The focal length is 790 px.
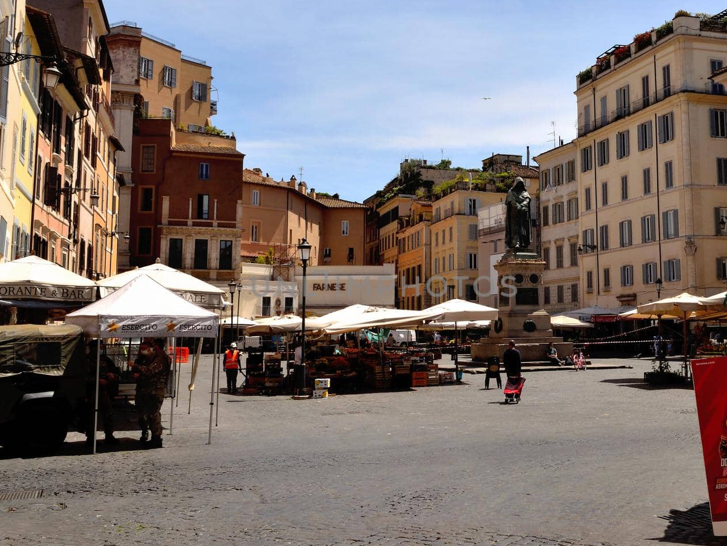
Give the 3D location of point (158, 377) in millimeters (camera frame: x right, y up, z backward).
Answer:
(-3056, -1560, -11791)

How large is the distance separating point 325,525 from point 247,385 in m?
16.9

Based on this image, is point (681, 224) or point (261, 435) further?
point (681, 224)

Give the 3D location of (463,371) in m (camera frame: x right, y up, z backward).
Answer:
(3.76, -3.69, -29.40)

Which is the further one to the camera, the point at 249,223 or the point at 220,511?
the point at 249,223

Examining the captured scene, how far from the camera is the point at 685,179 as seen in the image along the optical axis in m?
45.7

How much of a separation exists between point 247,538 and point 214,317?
6430mm

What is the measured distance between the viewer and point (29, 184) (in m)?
26.4

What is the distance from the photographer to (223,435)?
13493 millimetres

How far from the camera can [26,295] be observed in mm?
15311

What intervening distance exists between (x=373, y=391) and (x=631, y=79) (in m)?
36.3

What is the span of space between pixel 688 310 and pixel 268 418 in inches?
490

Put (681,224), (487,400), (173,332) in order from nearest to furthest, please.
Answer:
1. (173,332)
2. (487,400)
3. (681,224)

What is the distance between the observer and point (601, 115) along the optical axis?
54.2m

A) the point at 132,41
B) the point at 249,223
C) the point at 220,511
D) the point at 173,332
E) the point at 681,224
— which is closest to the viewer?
the point at 220,511

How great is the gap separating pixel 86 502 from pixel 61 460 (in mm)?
3217

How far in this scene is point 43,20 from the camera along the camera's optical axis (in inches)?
983

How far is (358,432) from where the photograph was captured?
13.7 metres

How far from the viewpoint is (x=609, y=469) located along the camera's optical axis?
365 inches

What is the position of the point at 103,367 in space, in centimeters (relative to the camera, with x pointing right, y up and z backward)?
(-468, -170, -1427)

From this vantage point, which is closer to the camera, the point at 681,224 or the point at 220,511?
the point at 220,511

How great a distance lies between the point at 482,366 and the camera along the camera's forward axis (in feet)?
102

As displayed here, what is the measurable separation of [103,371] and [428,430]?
5859mm
